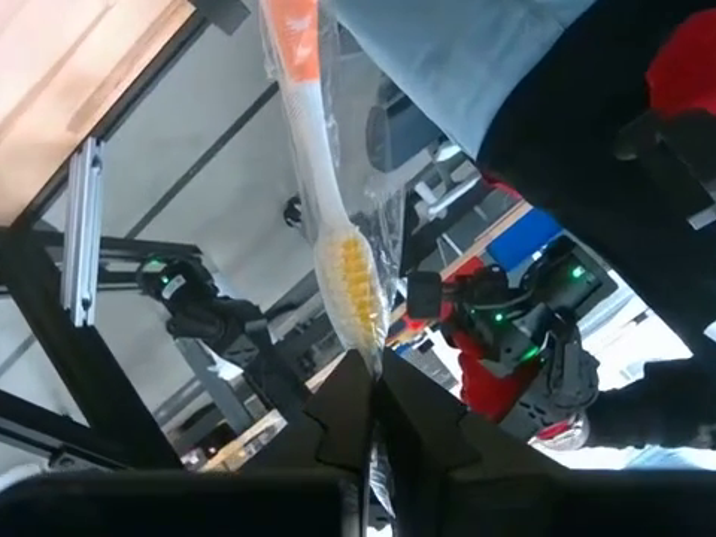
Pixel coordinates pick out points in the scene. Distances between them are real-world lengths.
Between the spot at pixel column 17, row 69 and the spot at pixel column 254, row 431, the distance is 3.18 m.
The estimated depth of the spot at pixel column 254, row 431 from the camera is 3.18 m.
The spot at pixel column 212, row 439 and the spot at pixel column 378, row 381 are 3.64 m apart.
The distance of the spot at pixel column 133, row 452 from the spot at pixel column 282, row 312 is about 2.99 m.
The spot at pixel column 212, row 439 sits 3.36 m from the camera.
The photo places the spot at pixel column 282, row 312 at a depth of 3.30 m.
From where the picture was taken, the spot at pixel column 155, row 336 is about 3.02 m away.
